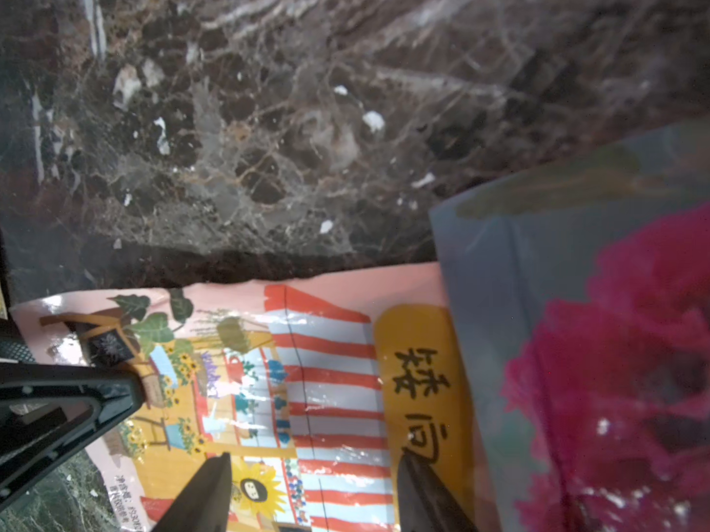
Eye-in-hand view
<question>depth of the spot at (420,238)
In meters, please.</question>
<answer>0.088 meters.</answer>
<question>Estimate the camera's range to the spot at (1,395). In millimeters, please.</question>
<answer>93 millimeters.</answer>
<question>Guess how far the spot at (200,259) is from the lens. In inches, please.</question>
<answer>4.5 inches.</answer>
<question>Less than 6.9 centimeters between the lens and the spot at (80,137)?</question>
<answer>No.</answer>
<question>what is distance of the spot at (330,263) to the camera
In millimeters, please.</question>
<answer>97 millimeters.</answer>
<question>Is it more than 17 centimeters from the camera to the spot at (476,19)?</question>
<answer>No.</answer>
